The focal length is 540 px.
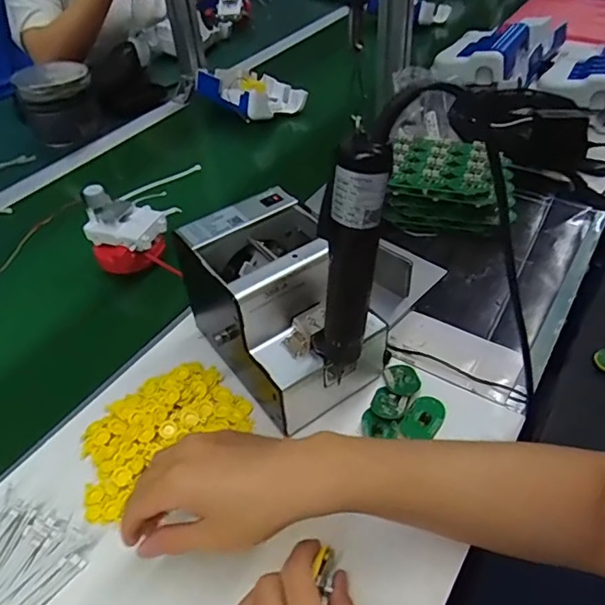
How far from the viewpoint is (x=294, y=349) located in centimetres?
48.8

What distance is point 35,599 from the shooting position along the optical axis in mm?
417

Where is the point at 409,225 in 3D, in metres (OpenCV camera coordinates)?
(0.144, -0.103, 0.723)

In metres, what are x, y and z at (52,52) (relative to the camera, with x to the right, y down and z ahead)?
(-0.507, -0.507, 1.099)

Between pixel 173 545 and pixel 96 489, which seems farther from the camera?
pixel 96 489

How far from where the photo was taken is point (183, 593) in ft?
1.394

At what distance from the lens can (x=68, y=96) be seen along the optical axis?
36.13 inches

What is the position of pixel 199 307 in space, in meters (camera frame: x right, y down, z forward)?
(-0.112, 0.005, 0.591)

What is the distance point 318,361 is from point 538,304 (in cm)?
29.4

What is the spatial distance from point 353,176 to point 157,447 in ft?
1.016

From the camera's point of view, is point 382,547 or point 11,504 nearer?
point 382,547

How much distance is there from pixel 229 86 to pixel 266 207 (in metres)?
0.574

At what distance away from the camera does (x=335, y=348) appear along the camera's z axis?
45.6 cm

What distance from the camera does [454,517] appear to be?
1.261 feet

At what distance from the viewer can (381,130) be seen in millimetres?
337

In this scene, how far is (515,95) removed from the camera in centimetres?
88.2

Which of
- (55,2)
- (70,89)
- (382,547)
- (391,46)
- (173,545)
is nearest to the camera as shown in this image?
(173,545)

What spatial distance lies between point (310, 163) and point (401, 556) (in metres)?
0.792

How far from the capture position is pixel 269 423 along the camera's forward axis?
0.523 metres

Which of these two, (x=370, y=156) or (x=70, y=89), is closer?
(x=370, y=156)

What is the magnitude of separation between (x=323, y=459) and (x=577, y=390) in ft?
1.483

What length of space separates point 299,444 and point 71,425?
0.913 feet

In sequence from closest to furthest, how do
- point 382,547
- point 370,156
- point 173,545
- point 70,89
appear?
1. point 370,156
2. point 173,545
3. point 382,547
4. point 70,89
